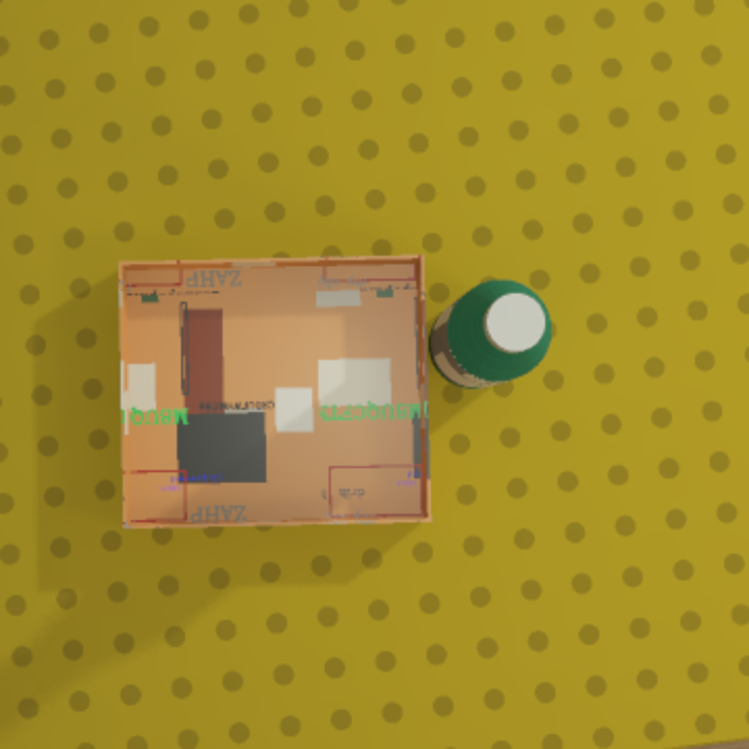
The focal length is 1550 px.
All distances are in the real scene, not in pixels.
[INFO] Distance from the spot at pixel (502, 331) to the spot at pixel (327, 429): 7.4 inches
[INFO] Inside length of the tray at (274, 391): 7.1 inches
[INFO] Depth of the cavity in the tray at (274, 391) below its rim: 1.1 inches
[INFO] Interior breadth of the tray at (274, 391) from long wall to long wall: 6.2 inches
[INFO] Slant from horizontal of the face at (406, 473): 0°
